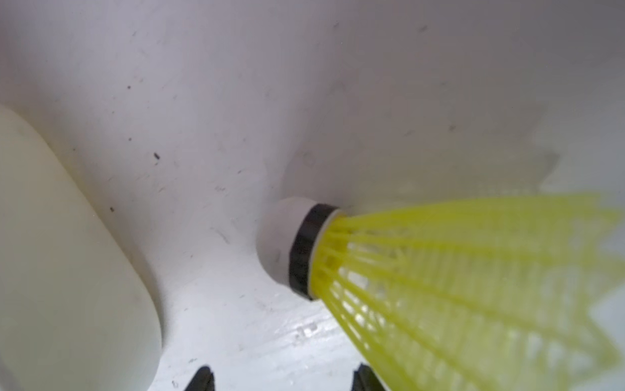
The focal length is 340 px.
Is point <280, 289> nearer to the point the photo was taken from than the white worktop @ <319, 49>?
No

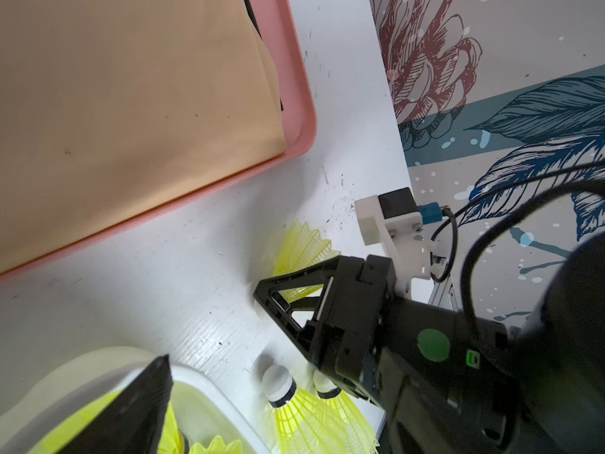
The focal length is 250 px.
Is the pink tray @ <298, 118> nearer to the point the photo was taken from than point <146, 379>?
No

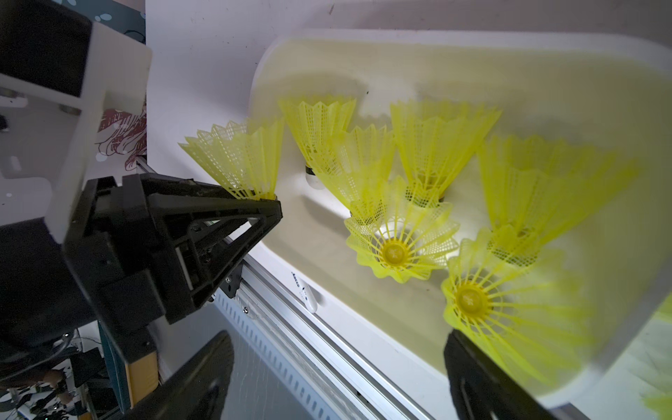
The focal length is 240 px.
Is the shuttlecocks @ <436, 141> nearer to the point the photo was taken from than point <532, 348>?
No

